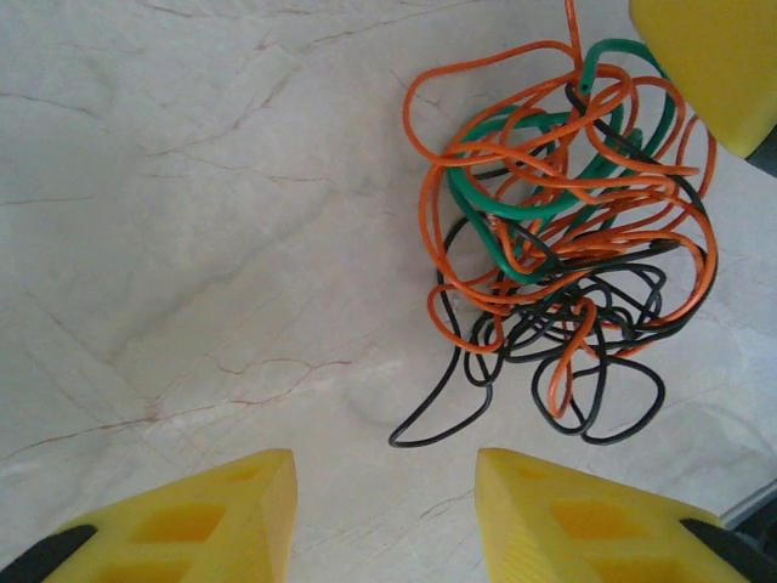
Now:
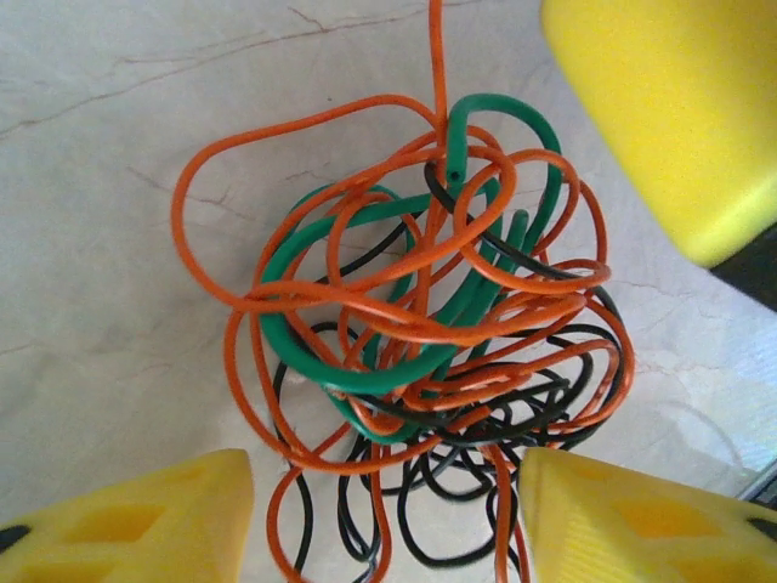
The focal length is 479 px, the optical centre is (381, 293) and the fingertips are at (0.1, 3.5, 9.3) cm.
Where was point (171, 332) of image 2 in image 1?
[397, 190]
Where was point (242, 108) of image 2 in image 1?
[456, 44]
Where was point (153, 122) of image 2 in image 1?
[409, 44]
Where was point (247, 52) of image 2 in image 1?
[464, 6]
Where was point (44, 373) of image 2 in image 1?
[327, 200]
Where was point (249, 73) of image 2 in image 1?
[464, 20]
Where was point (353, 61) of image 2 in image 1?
[522, 22]
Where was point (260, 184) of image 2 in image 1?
[459, 97]
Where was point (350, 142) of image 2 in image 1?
[513, 78]
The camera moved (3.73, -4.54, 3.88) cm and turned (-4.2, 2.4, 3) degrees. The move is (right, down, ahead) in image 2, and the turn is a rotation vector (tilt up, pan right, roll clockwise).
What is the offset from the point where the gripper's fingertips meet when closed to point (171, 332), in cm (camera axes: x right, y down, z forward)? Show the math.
Match in image 1: (397, 190)
Lens distortion: small
With the camera's turn undone = (397, 190) rotated by (4.2, -2.4, -3) degrees = (371, 152)
Disparity in x = 371 − 171 = 200 px
Pixels from centre = 371 − 381 = -10 px
Depth = (focal length × move right − pixels from centre × move ahead) / disparity = (479 × 3.73 − (-10) × 3.88) / 200 = (1786.67 − (-38.8)) / 200 = 1825.47 / 200 = 9.1 cm
Right of the camera = (x − centre x) × depth / focal length = (171 − 381) × 9.1 / 479 = -4.0 cm
Down from the camera = (y − centre y) × depth / focal length = (332 − 293) × 9.1 / 479 = 0.7 cm
From the fingertips = (right, down, depth) − fingertips = (-4.0, 0.7, 9.1) − (0.1, 3.5, 9.3) = (-4.1, -2.8, -0.2) cm
Is that point where the fingertips would close? no
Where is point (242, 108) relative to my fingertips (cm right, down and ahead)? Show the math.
Match in image 1: (456, 44)
Lens distortion: small
With the camera's turn undone = (456, 44) rotated by (4.2, -2.4, -3) degrees = (424, -4)
Disparity in x = 424 − 242 = 182 px
Pixels from centre = 424 − 381 = 43 px
Depth = (focal length × move right − pixels from centre × move ahead) / disparity = (479 × 3.73 − 43 × 3.88) / 182 = (1786.67 − 166.84) / 182 = 1619.83 / 182 = 8.9 cm
Right of the camera = (x − centre x) × depth / focal length = (242 − 381) × 8.9 / 479 = -2.6 cm
Down from the camera = (y − centre y) × depth / focal length = (108 − 293) × 8.9 / 479 = -3.4 cm
From the fingertips = (right, down, depth) − fingertips = (-2.6, -3.4, 8.9) − (0.1, 3.5, 9.3) = (-2.7, -6.9, -0.4) cm
Is that point where the fingertips would close? no
